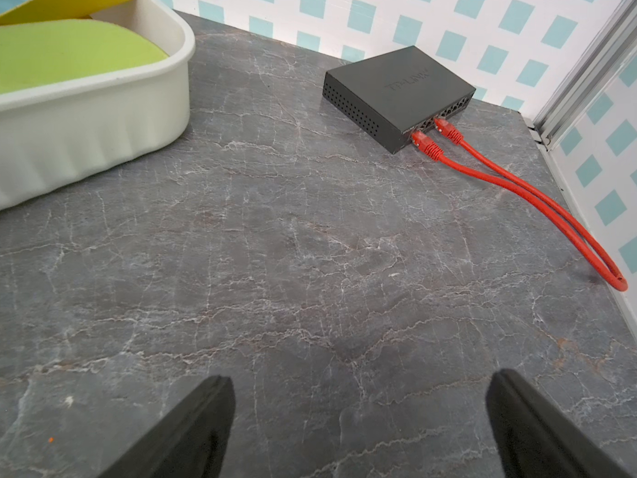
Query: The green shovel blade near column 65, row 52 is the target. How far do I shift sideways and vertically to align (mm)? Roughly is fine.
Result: Aligning the claw with the green shovel blade near column 65, row 52 in the tool frame takes 176 millimeters to the left and 91 millimeters up.
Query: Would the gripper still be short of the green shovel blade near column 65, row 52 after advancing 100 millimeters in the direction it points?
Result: yes
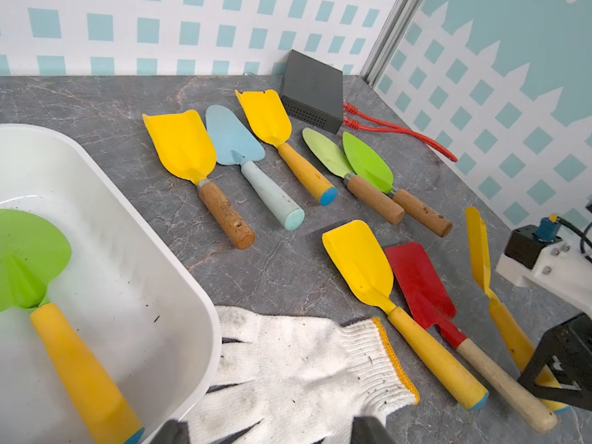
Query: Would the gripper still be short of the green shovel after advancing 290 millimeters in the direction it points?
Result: no
